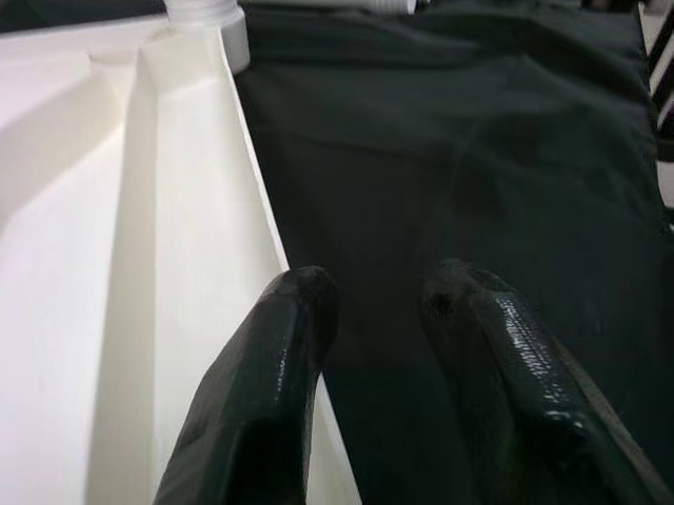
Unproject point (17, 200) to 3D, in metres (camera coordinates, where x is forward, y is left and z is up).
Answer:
(0.217, 0.166, 0.026)

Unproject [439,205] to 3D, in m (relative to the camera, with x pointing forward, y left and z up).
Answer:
(0.206, -0.047, 0.022)

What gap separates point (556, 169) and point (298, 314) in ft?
0.640

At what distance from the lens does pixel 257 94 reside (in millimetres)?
303

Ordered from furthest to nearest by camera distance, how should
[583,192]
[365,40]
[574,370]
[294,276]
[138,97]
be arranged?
1. [365,40]
2. [138,97]
3. [583,192]
4. [294,276]
5. [574,370]

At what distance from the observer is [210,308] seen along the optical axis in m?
0.166

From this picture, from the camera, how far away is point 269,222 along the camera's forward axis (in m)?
0.163

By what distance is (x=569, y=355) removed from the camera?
0.206 feet

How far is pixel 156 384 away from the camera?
14.4cm

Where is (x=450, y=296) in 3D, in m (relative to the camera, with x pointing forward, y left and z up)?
(0.083, -0.021, -0.009)

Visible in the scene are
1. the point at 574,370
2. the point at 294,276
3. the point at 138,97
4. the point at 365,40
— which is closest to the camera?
the point at 574,370

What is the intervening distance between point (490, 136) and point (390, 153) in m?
0.060

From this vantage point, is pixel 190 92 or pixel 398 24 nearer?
pixel 190 92

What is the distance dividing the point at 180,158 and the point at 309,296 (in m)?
0.192

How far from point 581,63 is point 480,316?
322 millimetres

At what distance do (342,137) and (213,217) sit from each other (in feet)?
0.315

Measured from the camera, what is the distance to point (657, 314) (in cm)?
15.0

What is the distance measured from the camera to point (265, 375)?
0.061 meters

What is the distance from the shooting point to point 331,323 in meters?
0.093

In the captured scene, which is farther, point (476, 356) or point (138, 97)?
point (138, 97)

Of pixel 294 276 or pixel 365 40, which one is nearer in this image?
pixel 294 276

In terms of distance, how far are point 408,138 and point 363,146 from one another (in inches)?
1.08

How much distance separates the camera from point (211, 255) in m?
0.187
